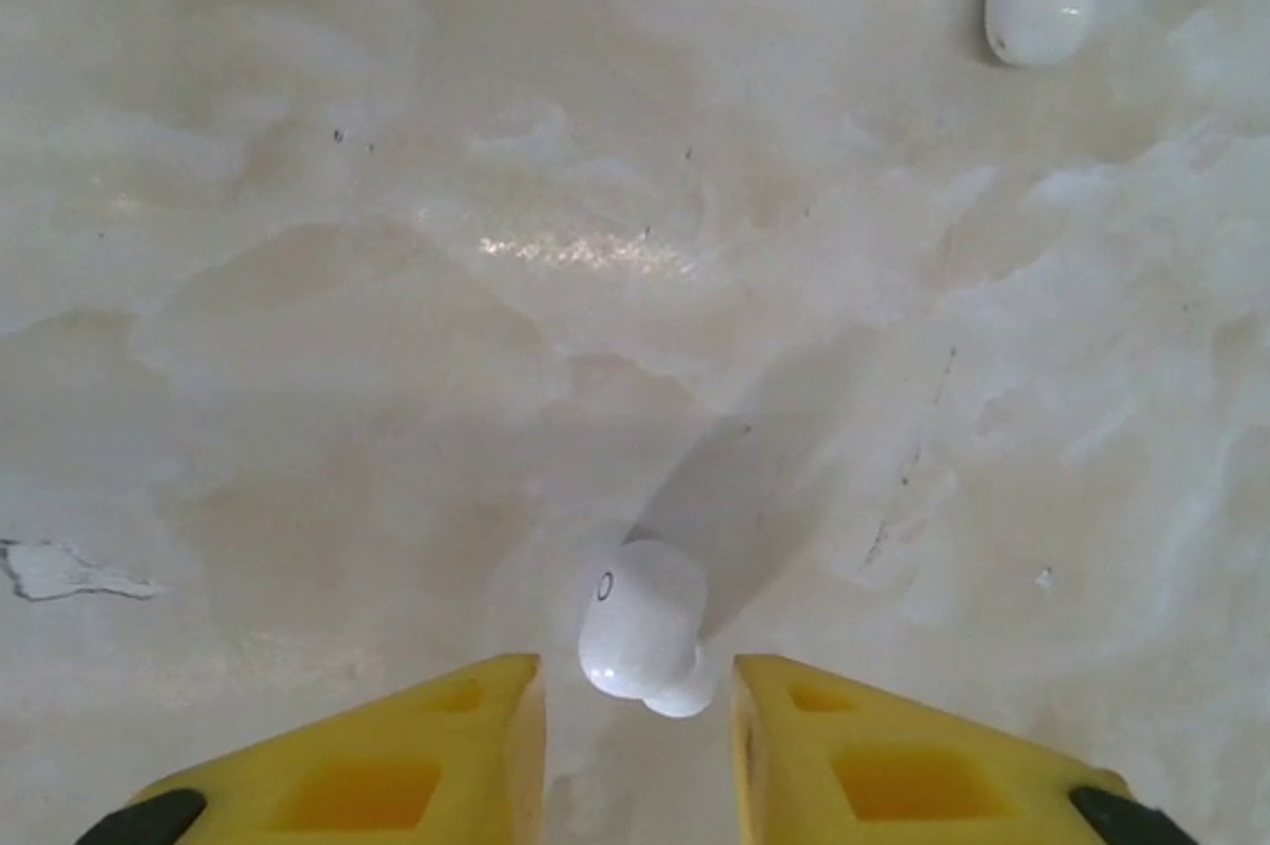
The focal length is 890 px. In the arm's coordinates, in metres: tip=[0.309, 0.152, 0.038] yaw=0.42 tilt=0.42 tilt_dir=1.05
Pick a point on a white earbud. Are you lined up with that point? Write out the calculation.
White earbud: pixel (641, 652)
Spot straight below the gripper: (559, 572)
Gap right in the picture ≈ 0.008 m
Gap up in the picture ≈ -0.007 m
Picture right, in the arm's axes = (cos(yaw), sin(yaw)) = (cos(0.42), sin(0.42)) = (0.913, 0.408)
Picture up, in the arm's axes = (-sin(yaw), cos(yaw)) = (-0.408, 0.913)
Move = gap right * picture right + gap up * picture up = 0.008 * (0.913, 0.408) + (-0.007) * (-0.408, 0.913) = (0.010, -0.003) m
Goal = tip + move = (0.309, 0.152) + (0.010, -0.003) = (0.319, 0.149) m
Length of the move = sqrt(0.010^2 + (-0.003)^2) = 0.010 m
Lined up (within 0.02 m)? 0.010 < 0.02, so yes
